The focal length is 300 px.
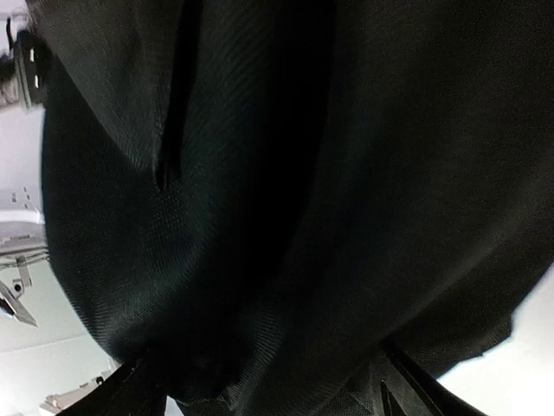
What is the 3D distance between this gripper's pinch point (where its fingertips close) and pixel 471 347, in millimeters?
86

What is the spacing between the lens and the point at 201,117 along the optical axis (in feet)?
0.231

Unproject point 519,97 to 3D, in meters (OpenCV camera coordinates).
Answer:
(0.070, -0.031, 0.059)

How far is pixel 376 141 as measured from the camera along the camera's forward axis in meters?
0.073

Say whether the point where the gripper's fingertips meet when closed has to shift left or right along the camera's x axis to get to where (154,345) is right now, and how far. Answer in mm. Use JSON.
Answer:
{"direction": "left", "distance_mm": 41}

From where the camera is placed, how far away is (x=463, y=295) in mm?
91

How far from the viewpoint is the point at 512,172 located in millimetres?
68

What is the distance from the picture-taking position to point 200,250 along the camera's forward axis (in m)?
0.081

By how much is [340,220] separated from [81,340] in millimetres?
2027

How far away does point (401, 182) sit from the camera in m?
0.074

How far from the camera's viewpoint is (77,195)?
9.0cm

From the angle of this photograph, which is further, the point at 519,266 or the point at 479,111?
the point at 519,266

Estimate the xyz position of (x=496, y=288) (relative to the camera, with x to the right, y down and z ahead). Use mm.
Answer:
(87, 31, 90)

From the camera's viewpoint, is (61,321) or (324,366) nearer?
(324,366)

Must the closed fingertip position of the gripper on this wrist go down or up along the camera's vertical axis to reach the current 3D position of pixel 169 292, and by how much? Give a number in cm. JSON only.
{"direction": "up", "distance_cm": 2.6}

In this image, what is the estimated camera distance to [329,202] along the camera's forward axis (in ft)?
0.267

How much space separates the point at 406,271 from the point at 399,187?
24 mm

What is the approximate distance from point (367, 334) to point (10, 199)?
62.5cm

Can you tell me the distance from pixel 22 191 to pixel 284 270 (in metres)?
0.602

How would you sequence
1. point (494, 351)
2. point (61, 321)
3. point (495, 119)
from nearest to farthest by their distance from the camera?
point (495, 119), point (494, 351), point (61, 321)

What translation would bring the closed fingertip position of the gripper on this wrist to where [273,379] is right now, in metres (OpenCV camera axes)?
(-0.001, 0.007, -0.004)

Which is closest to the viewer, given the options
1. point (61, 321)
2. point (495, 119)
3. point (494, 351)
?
point (495, 119)

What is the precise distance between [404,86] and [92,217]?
0.344 feet

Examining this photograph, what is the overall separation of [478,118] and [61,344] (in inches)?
82.45

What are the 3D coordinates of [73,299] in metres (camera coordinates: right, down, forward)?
(-0.078, 0.036, 0.097)

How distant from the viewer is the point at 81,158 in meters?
0.087

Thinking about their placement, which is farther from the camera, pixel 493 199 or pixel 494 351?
pixel 494 351
